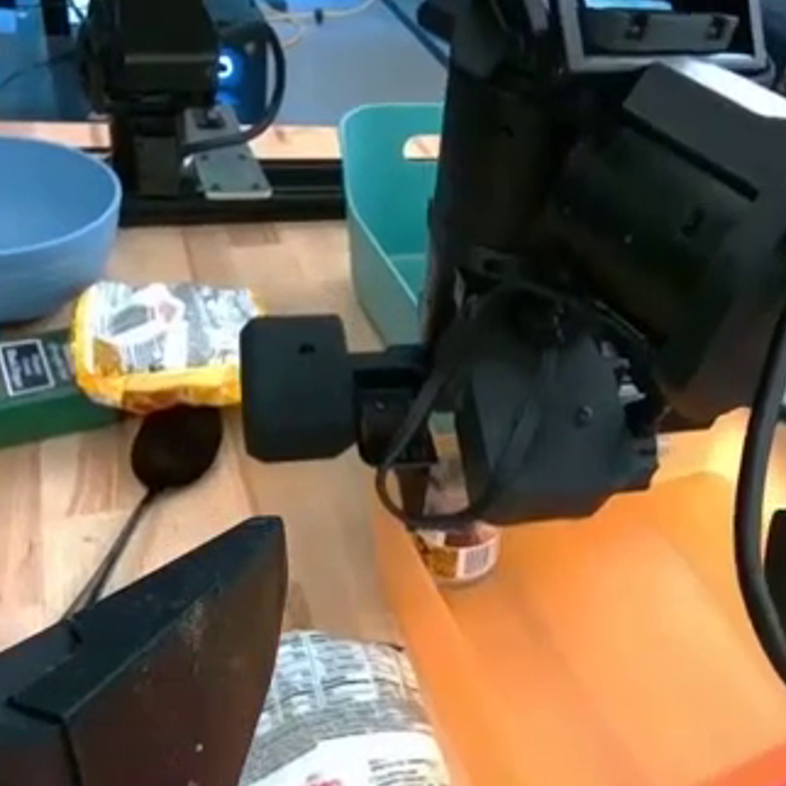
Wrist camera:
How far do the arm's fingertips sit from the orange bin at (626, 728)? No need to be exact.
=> 280mm
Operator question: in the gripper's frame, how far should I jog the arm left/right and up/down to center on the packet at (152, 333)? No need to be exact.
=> 183mm left and 49mm down
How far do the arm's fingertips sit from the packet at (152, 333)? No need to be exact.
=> 372mm
